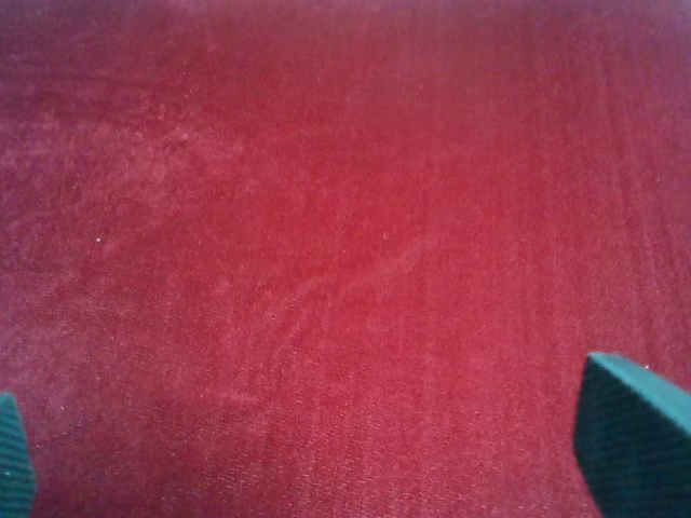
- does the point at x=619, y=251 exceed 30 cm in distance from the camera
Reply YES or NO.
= YES
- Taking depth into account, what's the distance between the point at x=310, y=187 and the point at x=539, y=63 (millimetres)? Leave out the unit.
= 215
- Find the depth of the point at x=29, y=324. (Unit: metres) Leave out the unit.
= 0.398
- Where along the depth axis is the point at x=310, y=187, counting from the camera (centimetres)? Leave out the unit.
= 45.4
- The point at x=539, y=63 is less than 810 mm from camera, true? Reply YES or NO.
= YES
